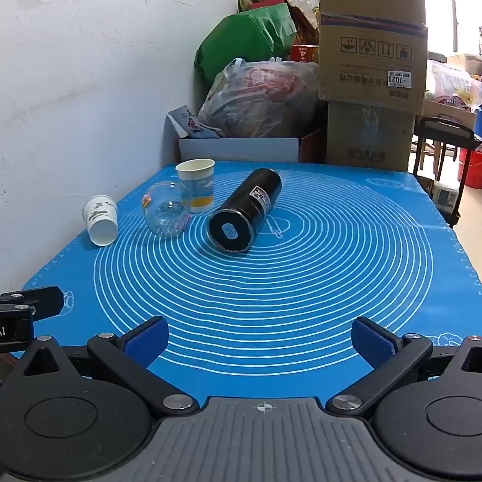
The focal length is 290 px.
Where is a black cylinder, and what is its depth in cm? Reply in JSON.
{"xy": [234, 225], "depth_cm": 37.4}
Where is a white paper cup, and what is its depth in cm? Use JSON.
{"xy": [100, 211], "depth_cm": 41.2}
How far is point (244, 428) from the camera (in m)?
0.049
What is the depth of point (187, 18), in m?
0.687
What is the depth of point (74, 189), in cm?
45.9
